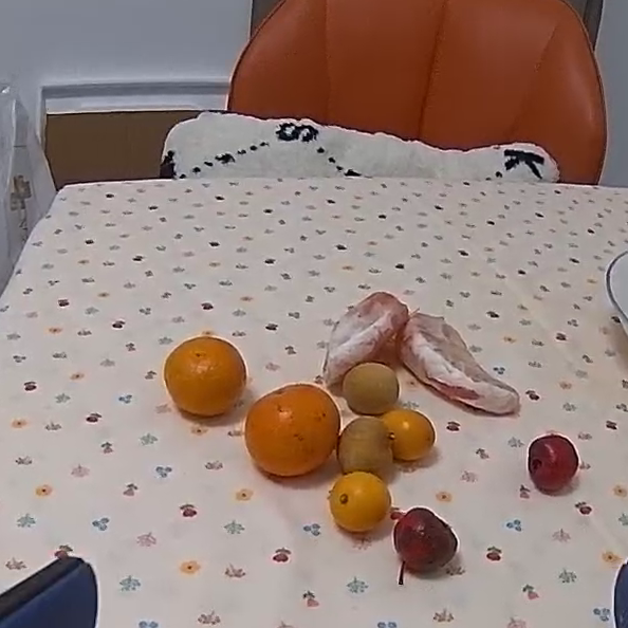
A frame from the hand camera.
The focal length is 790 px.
**Can I get the width of the small orange seen at 207,369?**
Somewhere near 1.5 in.

**At what distance from the camera does the small orange seen at 207,369 appear?**
I'd say 14.5 in.

**Report the point-to-point distance between the small red fruit seen at 554,460 and the small orange seen at 207,369.**
roughly 6.6 in

**From the camera, how far is the small red fruit seen at 554,460?**
About 14.1 in.

